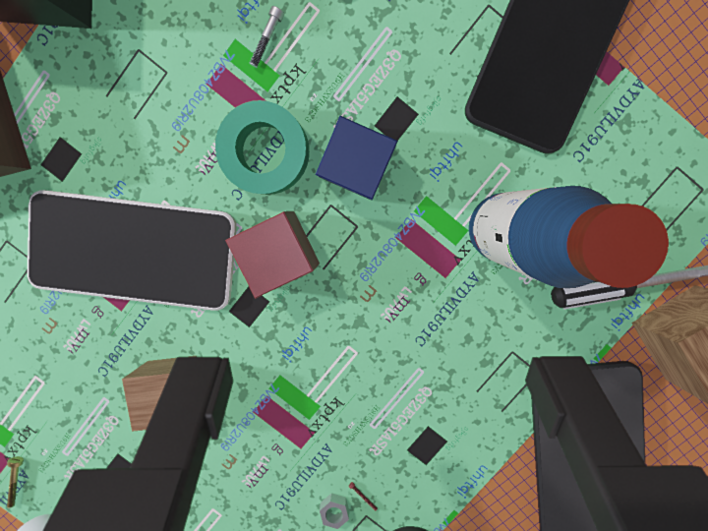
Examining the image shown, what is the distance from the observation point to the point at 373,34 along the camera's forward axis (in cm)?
29.8

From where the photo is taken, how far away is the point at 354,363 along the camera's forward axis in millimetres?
326

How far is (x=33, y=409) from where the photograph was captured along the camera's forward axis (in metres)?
0.338

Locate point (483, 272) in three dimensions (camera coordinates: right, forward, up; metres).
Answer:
(0.089, 0.315, -0.005)

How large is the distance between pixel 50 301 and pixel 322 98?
23.8 cm

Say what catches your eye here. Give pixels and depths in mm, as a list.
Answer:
- screwdriver (614, 294): 297 mm
- bolt (362, 496): 335 mm
- cube (273, 253): 277 mm
- phone (130, 250): 312 mm
- bottle (569, 237): 174 mm

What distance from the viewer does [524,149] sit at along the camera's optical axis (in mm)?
304

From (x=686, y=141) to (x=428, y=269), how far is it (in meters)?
0.187

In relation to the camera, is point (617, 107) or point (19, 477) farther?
point (19, 477)

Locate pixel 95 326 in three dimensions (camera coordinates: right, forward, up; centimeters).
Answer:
(-18.4, 32.8, -4.4)

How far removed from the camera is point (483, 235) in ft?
0.892

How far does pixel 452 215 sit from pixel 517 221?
0.326ft

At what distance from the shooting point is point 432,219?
1.022ft

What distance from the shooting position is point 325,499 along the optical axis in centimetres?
33.7

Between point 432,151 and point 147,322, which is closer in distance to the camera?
point 432,151

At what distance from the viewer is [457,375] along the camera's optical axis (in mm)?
325

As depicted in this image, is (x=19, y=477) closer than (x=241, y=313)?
No

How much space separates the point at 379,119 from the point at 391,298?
0.121 metres
